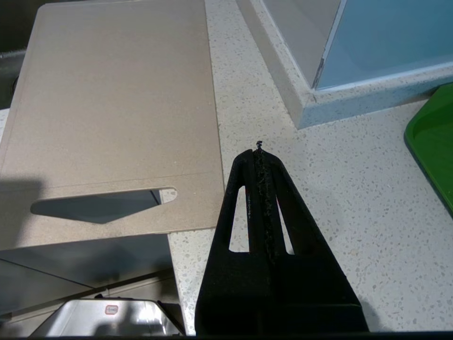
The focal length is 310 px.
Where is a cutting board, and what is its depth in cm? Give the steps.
Location: (112, 128)
Edges: (5, 129), (214, 107)
Size in the image = sqrt((214 - 5)^2 + (129 - 107)^2) = 210 px
True size ≈ 26.0 cm
Distance = focal length * true size / size in the image = 310 * 26.0 / 210 = 38.4 cm
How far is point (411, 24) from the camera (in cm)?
27.9
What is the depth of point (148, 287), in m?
1.084
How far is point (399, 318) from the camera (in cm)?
25.0
